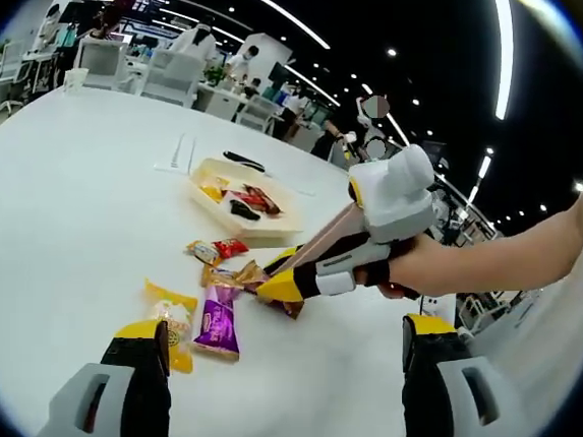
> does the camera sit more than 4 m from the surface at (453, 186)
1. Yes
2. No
1.
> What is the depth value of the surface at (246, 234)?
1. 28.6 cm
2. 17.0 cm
1.
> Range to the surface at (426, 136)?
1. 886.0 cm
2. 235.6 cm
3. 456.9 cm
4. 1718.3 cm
3.
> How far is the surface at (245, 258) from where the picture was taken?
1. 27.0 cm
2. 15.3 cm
1.
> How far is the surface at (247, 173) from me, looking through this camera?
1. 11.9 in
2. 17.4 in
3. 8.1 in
2.
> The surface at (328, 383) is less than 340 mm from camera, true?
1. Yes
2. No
1.
